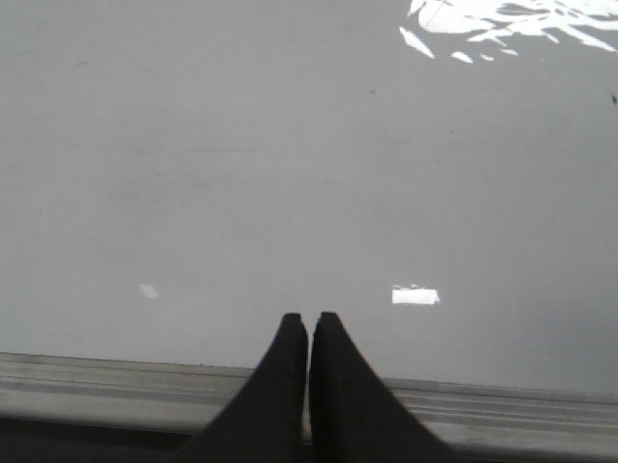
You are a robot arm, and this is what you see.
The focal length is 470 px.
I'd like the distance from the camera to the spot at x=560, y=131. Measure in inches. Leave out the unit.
6.2
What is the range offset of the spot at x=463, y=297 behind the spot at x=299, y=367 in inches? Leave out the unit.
2.8
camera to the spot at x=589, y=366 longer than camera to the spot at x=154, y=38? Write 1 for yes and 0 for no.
0
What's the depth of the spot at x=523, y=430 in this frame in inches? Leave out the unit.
5.9
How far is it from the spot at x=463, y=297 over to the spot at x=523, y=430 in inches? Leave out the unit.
1.7
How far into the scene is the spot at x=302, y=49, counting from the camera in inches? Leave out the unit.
6.7
